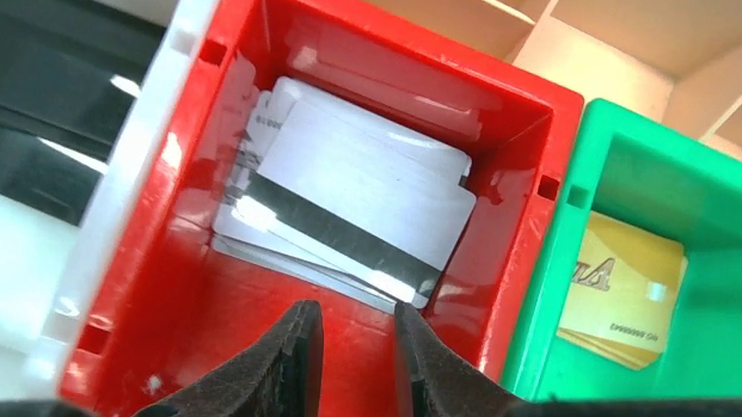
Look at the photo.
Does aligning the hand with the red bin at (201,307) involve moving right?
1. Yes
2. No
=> 2. No
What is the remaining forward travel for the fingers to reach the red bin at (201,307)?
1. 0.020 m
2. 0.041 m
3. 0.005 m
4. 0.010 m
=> 2. 0.041 m
